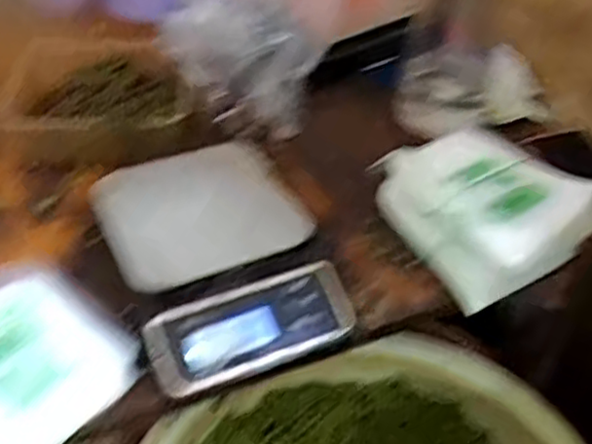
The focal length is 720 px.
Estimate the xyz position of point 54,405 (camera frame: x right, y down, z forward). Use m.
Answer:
(-0.161, 0.122, 0.485)

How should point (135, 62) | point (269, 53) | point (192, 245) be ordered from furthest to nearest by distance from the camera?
1. point (135, 62)
2. point (269, 53)
3. point (192, 245)

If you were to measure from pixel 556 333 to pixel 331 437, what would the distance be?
0.886 feet

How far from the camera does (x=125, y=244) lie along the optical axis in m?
0.55

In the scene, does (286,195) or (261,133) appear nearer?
(286,195)

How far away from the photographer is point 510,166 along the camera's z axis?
606mm

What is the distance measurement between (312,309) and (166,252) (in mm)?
118

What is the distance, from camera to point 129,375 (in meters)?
0.50

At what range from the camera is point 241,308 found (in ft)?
1.76

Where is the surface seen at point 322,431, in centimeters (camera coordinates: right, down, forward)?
(2.3, 18.4, 63.3)

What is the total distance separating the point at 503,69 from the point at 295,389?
1.297 feet

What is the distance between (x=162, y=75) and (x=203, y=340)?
36.2 centimetres

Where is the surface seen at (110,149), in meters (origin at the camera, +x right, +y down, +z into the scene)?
(-0.165, -0.065, 0.648)

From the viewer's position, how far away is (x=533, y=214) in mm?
580

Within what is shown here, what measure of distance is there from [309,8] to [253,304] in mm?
310

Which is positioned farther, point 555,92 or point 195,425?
point 555,92

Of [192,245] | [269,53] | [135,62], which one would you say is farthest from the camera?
[135,62]

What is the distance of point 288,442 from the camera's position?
62.2 cm

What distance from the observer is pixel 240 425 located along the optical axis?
0.63 meters

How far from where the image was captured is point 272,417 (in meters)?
0.64

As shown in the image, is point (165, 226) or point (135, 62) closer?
point (165, 226)

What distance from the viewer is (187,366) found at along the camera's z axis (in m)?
0.51

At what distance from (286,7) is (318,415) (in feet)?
1.24
